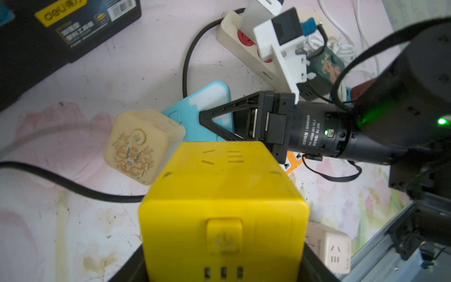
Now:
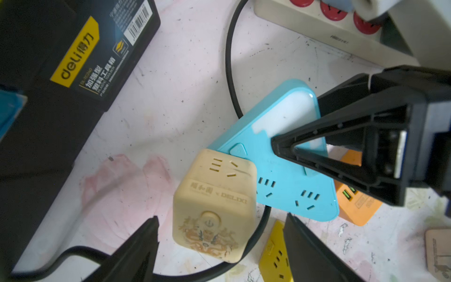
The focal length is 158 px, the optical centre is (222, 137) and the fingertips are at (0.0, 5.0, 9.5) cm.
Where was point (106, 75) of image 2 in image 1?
[82, 33]
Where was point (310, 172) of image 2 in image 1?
[220, 140]
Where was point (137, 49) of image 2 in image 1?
[115, 26]
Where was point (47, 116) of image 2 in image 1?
[19, 40]
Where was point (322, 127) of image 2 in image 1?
[226, 105]
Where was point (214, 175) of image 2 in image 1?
[151, 115]
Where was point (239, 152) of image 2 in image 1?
[176, 118]
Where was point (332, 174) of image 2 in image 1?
[228, 139]
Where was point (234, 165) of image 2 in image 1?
[169, 121]
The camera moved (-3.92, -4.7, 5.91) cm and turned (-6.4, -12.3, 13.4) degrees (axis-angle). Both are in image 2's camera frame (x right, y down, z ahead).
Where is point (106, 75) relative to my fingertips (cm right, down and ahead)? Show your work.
Match in image 1: (82, 33)
Lens distortion: small, but non-square pixels can throw off triangulation
Estimated depth ≈ 16.0 cm
Right of the camera ≈ -11.7 cm
Down from the camera ≈ -5.8 cm
From the fingertips = (right, down, depth) - fingertips = (-11.7, -5.8, 16.0) - (0.0, 5.0, 9.5) = (-11.7, -10.8, 6.5) cm
Is that point where the fingertips would close? no
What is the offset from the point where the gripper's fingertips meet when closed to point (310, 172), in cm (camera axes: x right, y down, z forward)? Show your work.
Match in image 1: (220, 140)
Lens distortion: small
Corrected for the turn = (220, 140) rotated by (6.4, 12.3, -13.4) degrees = (253, 119)
Disparity in x = 253 - 310 = -57 px
Pixels from centre = 253 - 222 = 31 px
Depth = (focal length · move right - pixels from centre · move ahead) / disparity = (158 · (-3.92) - 31 · 5.91) / (-57) = (-619.36 - 183.21) / (-57) = -802.57 / (-57) = 14.1 cm
Right of the camera ≈ 7.9 cm
Down from the camera ≈ 2.9 cm
From the fingertips = (right, down, depth) - fingertips = (7.9, 2.9, 14.1) - (0.0, 5.0, 9.5) = (7.9, -2.1, 4.6) cm
Is that point where the fingertips would close? no
